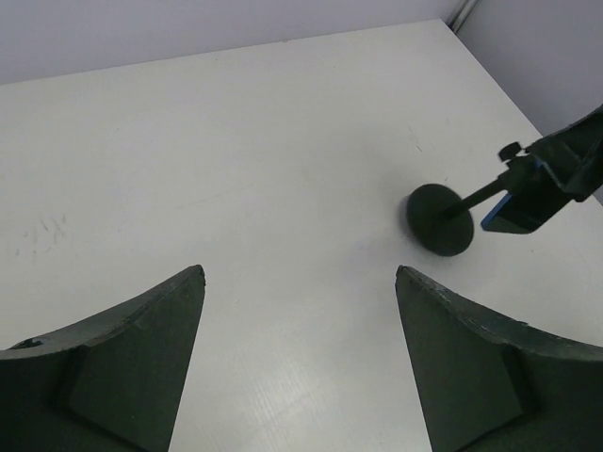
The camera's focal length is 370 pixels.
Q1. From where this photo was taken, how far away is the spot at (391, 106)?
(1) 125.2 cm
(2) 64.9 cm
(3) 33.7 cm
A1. (2)

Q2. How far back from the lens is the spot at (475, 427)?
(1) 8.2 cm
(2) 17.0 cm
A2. (1)

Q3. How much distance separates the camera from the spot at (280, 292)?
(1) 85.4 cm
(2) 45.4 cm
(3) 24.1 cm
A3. (2)

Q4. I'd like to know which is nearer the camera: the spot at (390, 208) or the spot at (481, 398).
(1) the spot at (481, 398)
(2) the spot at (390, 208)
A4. (1)

